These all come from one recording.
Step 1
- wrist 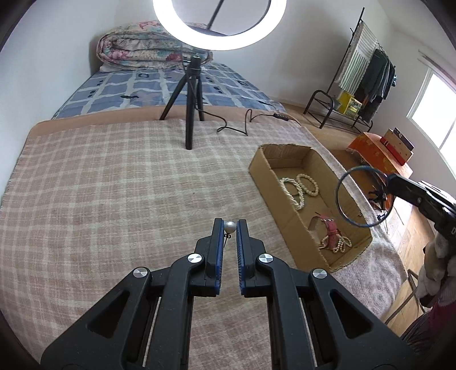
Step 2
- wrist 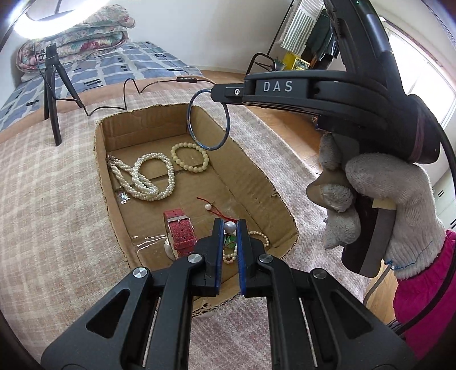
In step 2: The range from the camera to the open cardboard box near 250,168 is 9 inches.
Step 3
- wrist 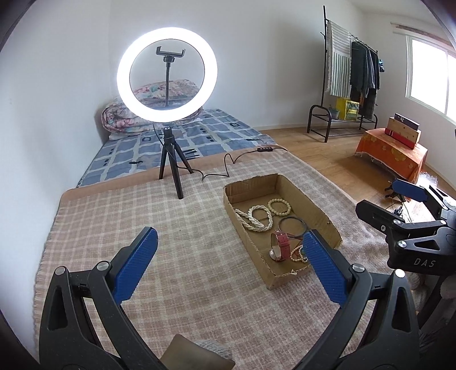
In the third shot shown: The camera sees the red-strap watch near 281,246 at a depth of 11 inches.
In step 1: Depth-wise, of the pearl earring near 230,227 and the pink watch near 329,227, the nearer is the pearl earring.
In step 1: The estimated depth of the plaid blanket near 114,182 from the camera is 10 inches.
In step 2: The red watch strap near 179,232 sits 5 inches from the camera.
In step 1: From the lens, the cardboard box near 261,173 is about 12 inches away.
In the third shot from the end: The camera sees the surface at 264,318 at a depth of 7 inches.
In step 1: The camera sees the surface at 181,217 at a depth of 10 inches.
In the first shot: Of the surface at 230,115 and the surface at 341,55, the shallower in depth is the surface at 230,115.
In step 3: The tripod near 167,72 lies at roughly 14 inches from the camera.
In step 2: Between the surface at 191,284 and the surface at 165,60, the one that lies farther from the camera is the surface at 165,60.
